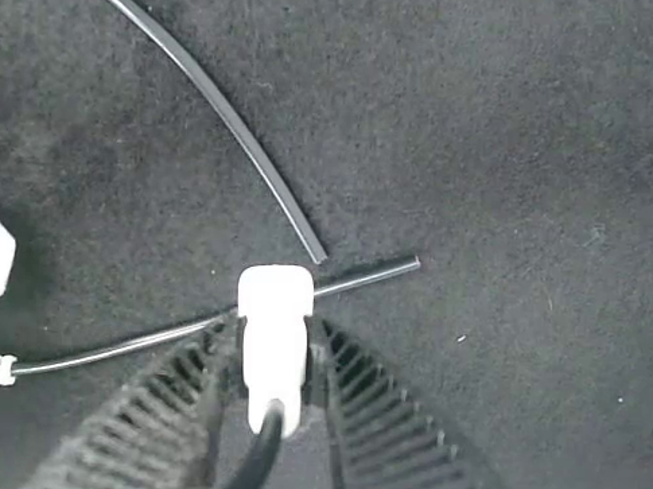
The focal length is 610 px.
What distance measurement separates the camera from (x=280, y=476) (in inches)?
7.97

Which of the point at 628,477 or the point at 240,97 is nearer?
the point at 240,97

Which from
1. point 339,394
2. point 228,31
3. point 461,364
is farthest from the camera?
point 461,364

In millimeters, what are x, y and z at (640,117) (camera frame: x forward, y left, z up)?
(174, -87, 35)

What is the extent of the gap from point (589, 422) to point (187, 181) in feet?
0.482

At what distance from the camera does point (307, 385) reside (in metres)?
0.121

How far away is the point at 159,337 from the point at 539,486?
0.438 ft

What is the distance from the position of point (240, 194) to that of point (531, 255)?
0.088 m

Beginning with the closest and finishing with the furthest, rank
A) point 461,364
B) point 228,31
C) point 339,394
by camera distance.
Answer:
1. point 339,394
2. point 228,31
3. point 461,364

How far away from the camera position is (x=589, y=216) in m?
0.181

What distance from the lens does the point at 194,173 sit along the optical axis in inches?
6.96

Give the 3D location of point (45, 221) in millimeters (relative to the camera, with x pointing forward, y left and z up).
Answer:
(180, 84, 7)

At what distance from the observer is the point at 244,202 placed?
179mm

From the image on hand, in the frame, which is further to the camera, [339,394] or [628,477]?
[628,477]

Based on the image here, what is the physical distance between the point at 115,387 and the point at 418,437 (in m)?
0.131

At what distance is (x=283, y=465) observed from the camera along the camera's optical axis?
0.660 ft

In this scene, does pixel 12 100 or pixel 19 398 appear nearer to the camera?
pixel 12 100

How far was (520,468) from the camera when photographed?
0.664ft

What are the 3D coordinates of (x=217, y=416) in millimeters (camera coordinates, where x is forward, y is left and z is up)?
(98, 18, -28)

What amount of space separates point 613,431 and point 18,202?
198 millimetres

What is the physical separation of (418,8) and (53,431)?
0.172 metres

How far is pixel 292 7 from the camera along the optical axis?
0.166 m

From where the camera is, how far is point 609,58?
17.0cm
